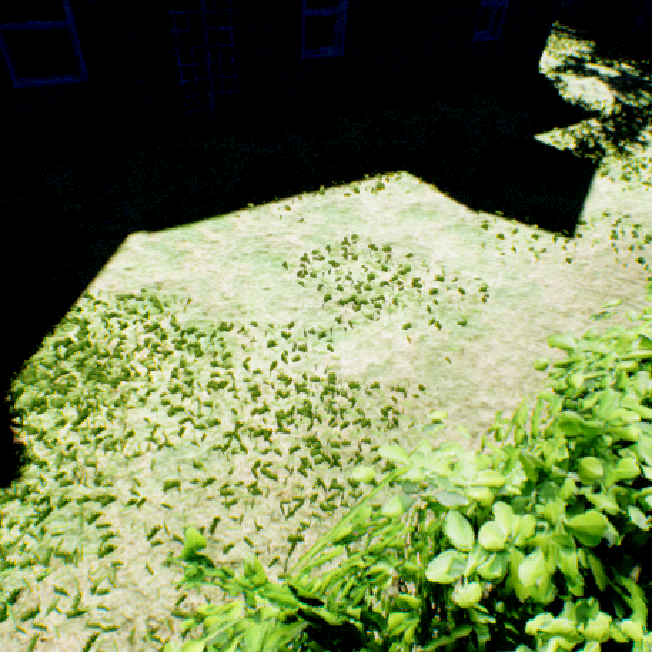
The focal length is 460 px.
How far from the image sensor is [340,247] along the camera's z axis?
5936mm

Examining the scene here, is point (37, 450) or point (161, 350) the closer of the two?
point (37, 450)

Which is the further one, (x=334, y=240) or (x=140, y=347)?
(x=334, y=240)

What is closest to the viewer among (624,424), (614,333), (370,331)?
(624,424)

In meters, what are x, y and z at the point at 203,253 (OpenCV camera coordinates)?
(-1.54, -0.92, 5.63)

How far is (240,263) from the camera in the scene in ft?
18.2

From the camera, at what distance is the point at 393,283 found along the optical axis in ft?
17.9

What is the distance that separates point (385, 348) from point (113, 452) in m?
2.60

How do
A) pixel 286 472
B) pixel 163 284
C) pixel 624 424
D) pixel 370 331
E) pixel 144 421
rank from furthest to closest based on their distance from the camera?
1. pixel 163 284
2. pixel 370 331
3. pixel 144 421
4. pixel 286 472
5. pixel 624 424

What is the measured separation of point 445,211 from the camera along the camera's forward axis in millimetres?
6799

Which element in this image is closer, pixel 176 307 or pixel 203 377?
pixel 203 377

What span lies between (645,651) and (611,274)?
5773 mm

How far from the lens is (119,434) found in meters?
3.83

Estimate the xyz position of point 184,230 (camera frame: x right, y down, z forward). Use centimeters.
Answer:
(-188, -128, 595)

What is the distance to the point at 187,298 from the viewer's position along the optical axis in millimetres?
5032

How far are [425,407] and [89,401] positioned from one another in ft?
9.60

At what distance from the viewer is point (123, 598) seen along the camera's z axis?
304 cm

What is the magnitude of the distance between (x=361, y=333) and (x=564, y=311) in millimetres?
2442

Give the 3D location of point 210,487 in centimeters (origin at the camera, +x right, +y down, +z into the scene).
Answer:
(-88, 120, 357)

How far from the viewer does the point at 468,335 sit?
4922mm

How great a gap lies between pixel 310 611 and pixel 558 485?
804 mm

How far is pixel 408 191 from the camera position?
23.3 ft

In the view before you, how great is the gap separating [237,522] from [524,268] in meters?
4.56
